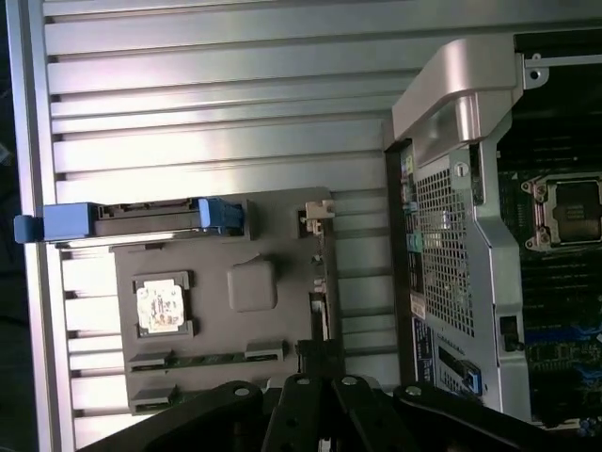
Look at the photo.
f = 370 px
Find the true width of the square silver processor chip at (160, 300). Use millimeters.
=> The span of the square silver processor chip at (160, 300) from edge to edge is 44 mm.
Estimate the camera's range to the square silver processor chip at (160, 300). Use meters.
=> The square silver processor chip at (160, 300) is at a depth of 0.349 m.
